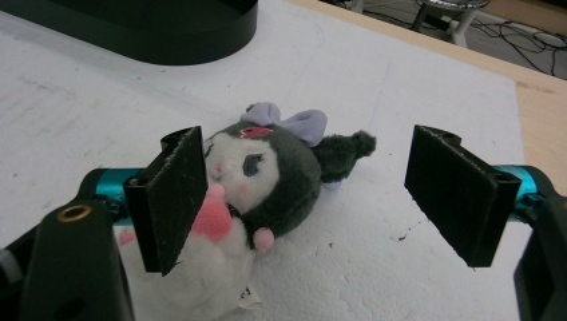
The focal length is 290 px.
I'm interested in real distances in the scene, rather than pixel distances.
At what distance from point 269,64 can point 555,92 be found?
323mm

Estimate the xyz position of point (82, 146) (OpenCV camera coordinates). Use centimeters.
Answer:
(-13.0, -0.9, 18.7)

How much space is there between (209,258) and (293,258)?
65mm

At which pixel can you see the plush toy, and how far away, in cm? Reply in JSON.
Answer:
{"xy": [268, 174], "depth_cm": 12.9}

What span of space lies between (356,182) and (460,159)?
0.116 meters

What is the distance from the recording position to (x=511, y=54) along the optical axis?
1652 millimetres

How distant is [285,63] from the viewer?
0.268 m

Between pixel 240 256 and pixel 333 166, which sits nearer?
pixel 240 256

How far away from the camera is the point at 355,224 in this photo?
0.176 m

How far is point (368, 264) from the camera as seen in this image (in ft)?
0.531

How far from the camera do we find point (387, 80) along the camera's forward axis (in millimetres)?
270

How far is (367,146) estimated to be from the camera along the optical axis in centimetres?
15.9

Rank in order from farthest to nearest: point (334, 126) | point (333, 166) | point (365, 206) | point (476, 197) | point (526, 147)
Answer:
point (526, 147) → point (334, 126) → point (365, 206) → point (333, 166) → point (476, 197)

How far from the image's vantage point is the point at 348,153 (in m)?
0.154

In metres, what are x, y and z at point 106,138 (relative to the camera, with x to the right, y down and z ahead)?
(-0.118, -0.015, 0.193)

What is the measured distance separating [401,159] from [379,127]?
0.033 metres

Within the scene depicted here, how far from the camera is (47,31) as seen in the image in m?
0.256

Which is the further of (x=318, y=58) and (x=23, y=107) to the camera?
(x=318, y=58)

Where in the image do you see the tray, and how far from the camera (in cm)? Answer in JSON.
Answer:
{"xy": [167, 34], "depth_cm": 22.5}
